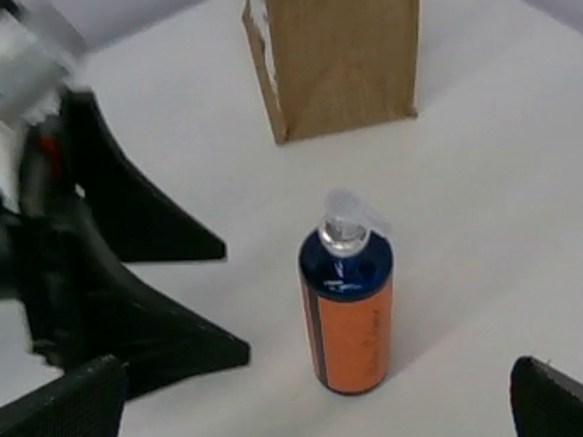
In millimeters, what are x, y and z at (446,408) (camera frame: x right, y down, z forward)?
(109, 134, 454)

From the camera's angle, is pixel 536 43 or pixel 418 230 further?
pixel 536 43

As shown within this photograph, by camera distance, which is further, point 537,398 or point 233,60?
point 233,60

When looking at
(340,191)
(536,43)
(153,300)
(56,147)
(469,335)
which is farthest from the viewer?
(536,43)

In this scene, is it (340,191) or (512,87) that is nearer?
(340,191)

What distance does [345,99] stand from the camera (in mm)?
626

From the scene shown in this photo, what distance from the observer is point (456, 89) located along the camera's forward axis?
0.676 m

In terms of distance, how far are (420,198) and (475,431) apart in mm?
219

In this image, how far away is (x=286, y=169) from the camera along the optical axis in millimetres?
625

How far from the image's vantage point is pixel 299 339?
0.504 metres

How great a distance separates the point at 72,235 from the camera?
26.0 cm

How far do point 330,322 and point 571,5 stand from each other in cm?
52.5

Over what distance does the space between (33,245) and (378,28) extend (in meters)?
0.390

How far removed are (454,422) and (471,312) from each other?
3.68 inches

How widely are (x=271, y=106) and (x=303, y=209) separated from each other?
120 millimetres

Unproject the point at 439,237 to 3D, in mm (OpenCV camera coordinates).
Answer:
(125, 16, 555)

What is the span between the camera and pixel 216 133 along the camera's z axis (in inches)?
26.26

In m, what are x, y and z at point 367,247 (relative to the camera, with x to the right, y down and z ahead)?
(0.043, 0.017, 0.371)

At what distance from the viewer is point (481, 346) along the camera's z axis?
0.483 meters

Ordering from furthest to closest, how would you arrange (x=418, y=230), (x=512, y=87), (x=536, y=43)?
(x=536, y=43) > (x=512, y=87) > (x=418, y=230)

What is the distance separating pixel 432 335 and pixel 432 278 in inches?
2.13

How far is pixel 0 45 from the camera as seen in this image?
0.255m

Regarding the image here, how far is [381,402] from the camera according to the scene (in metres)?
0.462
